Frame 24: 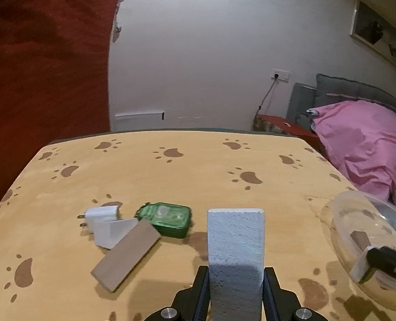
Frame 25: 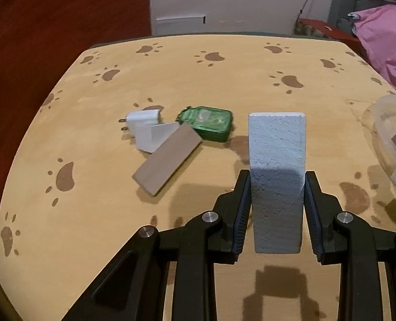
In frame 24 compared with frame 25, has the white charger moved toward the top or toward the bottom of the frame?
toward the bottom
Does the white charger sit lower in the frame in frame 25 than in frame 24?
no
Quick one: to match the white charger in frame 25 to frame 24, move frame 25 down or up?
down
